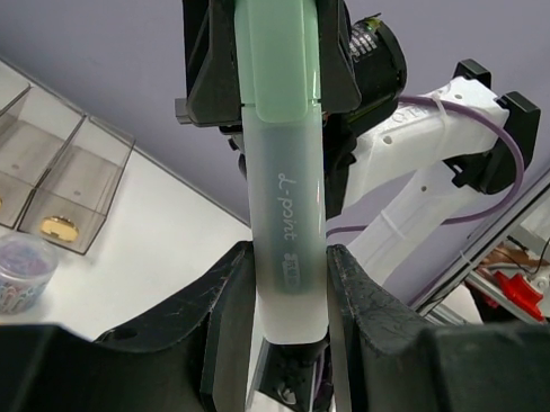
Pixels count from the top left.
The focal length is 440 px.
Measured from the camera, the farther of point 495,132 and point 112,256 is point 112,256.
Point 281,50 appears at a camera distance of 12.2 cm.
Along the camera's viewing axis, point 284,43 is 12.2 cm out.
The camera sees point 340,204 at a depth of 34.9 cm.
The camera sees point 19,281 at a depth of 41.4 cm.
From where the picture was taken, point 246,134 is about 13.3 cm away.
